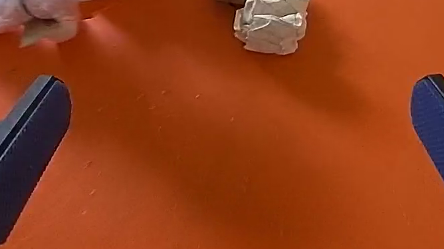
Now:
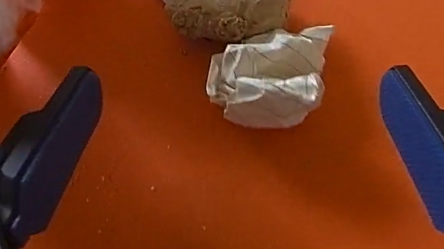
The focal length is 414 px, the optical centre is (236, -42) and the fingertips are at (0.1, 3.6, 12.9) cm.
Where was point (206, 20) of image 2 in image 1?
out of view
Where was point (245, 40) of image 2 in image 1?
out of view
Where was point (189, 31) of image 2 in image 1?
out of view
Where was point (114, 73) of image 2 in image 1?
[168, 27]
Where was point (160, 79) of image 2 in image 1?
[200, 29]
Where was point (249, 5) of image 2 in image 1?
out of view
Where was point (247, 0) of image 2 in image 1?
out of view
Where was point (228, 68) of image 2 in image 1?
[248, 12]
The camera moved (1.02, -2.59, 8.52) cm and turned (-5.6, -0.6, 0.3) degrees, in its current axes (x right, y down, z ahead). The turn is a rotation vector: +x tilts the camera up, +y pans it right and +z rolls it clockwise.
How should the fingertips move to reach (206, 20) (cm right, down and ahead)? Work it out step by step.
In image 1: out of view, so can't triangulate
Estimated depth ≈ 13.9 cm
Right of the camera = (x − centre x) × depth / focal length = (206 − 236) × 13.9 / 414 = -1.0 cm
Down from the camera = (y − centre y) × depth / focal length = (20 − (-42)) × 13.9 / 414 = 2.1 cm
From the fingertips = (right, down, depth) − fingertips = (-1.0, 2.1, 13.9) − (0.1, 3.6, 12.9) = (-1.1, -1.5, 1.0) cm
Would the fingertips close on that exact spot? maybe
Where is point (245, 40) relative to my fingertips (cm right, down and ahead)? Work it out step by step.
In image 1: out of view, so can't triangulate
Estimated depth ≈ 13.6 cm
Right of the camera = (x − centre x) × depth / focal length = (245 − 236) × 13.6 / 414 = 0.3 cm
Down from the camera = (y − centre y) × depth / focal length = (40 − (-42)) × 13.6 / 414 = 2.7 cm
From the fingertips = (right, down, depth) − fingertips = (0.3, 2.7, 13.6) − (0.1, 3.6, 12.9) = (0.2, -0.9, 0.7) cm
Would the fingertips close on that exact spot? maybe
